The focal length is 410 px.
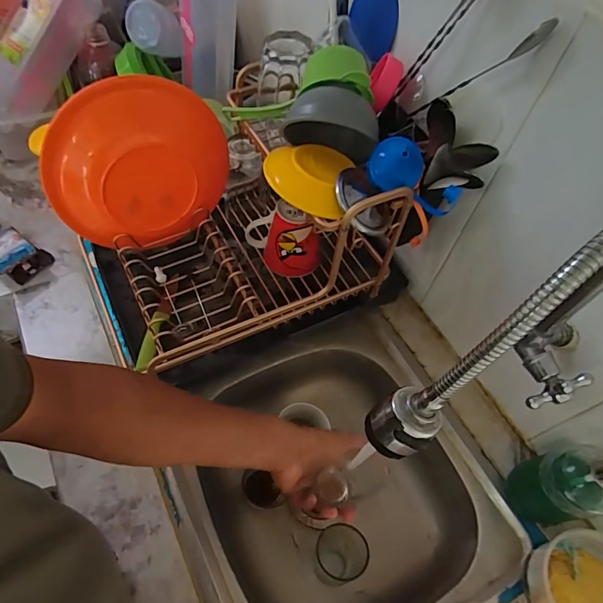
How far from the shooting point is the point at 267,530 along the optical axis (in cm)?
57.6

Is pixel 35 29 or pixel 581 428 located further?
pixel 35 29

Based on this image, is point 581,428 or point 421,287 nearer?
point 581,428

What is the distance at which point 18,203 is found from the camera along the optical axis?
28.42 inches

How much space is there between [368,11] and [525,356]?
0.462m

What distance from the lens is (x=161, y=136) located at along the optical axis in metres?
0.495

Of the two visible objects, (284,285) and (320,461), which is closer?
(320,461)

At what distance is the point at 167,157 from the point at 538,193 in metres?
0.419

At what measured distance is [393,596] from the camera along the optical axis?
1.672ft

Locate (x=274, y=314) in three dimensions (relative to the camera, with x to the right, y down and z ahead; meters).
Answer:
(-0.038, 0.021, 0.537)

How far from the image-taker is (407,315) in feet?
2.210

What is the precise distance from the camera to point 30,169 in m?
0.779

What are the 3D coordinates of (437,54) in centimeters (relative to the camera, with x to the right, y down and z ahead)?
(14.6, -26.4, 50.2)

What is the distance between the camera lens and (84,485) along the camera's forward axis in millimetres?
474

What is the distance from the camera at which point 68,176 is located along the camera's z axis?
53.9 cm

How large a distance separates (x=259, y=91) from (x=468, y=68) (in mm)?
276

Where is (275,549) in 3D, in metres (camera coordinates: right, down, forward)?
(-0.039, 0.365, 0.563)

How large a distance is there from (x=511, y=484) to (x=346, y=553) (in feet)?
0.803

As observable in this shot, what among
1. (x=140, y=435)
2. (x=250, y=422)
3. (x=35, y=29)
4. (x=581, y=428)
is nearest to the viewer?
(x=140, y=435)

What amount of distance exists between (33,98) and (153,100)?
17.37 inches

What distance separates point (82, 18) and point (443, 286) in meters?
0.742

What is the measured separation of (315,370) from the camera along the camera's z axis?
25.60 inches

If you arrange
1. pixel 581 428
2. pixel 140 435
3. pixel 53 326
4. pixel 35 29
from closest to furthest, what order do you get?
1. pixel 140 435
2. pixel 581 428
3. pixel 53 326
4. pixel 35 29
